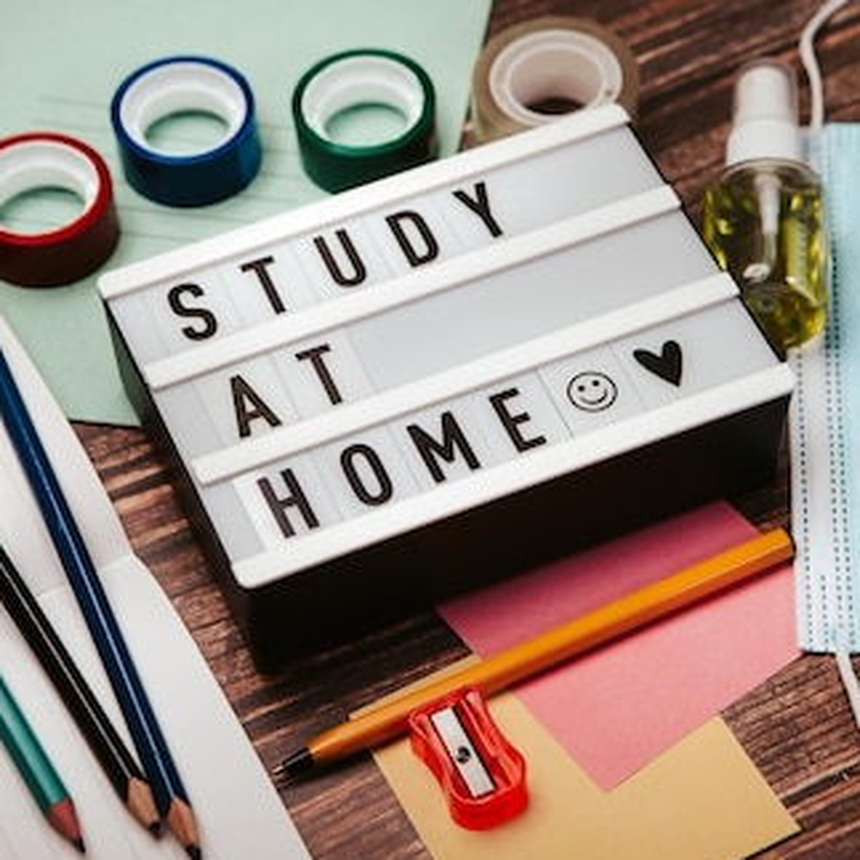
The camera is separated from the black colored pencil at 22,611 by 63.1 centimetres.
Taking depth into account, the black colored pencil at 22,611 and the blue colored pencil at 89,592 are 1.7 centimetres apart.
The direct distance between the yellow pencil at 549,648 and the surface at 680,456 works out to 5.9 centimetres.
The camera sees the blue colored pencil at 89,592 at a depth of 63.4 centimetres.
